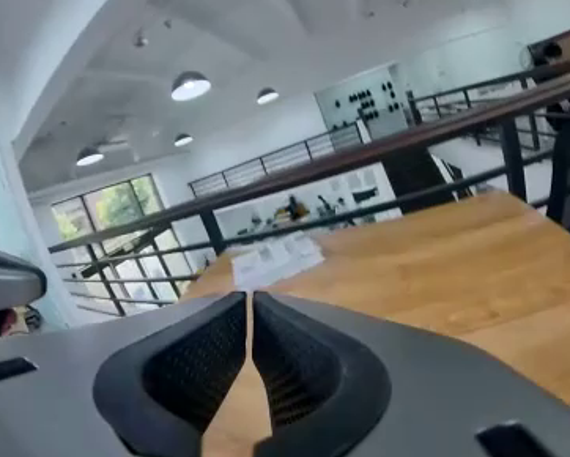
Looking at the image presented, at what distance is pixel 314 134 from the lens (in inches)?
243.82

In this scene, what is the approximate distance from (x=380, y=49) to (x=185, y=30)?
4.822 meters

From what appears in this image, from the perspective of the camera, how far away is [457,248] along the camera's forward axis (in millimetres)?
502

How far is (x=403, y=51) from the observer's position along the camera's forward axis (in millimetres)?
4743

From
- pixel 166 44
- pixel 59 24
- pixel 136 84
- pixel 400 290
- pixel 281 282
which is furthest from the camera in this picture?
pixel 136 84

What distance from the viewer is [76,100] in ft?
9.949

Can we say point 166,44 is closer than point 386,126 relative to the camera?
Yes

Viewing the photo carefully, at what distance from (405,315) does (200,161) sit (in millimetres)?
7632

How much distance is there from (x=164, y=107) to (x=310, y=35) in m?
4.396

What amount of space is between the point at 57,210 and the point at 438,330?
262.32 inches

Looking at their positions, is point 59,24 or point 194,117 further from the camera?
point 194,117

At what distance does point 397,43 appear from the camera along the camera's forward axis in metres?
4.669

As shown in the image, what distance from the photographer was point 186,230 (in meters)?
7.357

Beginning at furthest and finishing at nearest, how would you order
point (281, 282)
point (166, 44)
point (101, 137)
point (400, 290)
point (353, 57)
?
point (353, 57), point (101, 137), point (166, 44), point (281, 282), point (400, 290)

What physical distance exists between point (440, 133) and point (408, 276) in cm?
52.7

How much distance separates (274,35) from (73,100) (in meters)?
4.491

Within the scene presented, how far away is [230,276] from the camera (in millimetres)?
775

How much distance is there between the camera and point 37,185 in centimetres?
327.3

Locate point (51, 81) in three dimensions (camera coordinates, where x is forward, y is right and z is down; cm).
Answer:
(98.9, -164.7, -94.9)

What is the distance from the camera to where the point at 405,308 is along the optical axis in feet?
1.405

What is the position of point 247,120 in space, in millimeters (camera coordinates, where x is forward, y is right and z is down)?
(6288, -1041, -3079)

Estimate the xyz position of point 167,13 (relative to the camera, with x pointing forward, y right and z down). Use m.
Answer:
(2.282, -1.667, -3.043)

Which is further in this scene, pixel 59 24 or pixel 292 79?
pixel 292 79
